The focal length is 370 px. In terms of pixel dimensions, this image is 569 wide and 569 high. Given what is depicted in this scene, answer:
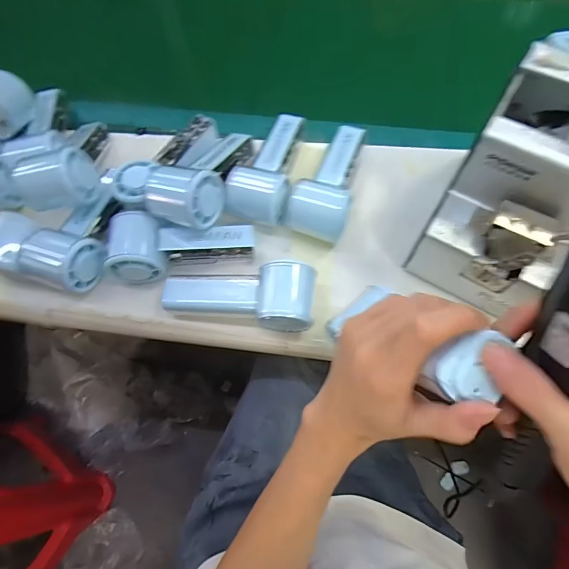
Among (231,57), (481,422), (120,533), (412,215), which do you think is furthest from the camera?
(231,57)

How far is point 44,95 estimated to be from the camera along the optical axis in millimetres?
473

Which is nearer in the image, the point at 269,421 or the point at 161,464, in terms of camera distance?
the point at 269,421

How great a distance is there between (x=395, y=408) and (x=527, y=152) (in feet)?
0.700

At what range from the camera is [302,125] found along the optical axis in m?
0.440

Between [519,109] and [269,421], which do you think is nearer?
[519,109]

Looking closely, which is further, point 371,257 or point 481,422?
point 371,257

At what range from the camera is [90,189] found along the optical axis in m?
0.381

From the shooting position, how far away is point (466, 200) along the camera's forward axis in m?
0.329

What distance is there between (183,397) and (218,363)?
13.3 cm

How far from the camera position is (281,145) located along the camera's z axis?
0.424 metres

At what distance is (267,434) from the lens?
1.455 feet

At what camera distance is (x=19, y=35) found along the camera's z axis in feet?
2.274

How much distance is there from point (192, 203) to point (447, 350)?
0.252 m

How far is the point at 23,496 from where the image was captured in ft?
2.255

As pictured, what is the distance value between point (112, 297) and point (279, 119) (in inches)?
11.23

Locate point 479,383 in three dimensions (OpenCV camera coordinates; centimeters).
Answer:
(10.4, 5.3, 19.7)

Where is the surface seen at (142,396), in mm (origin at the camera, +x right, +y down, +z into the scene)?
(-389, 308, 1013)

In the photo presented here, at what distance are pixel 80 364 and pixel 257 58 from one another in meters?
1.105

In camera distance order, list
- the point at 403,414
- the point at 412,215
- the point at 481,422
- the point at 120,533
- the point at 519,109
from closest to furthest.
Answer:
1. the point at 481,422
2. the point at 403,414
3. the point at 519,109
4. the point at 412,215
5. the point at 120,533

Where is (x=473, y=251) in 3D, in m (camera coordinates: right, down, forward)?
(0.161, -0.028, 0.314)

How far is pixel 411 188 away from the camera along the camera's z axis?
425 millimetres

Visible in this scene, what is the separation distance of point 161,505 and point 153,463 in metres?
0.103
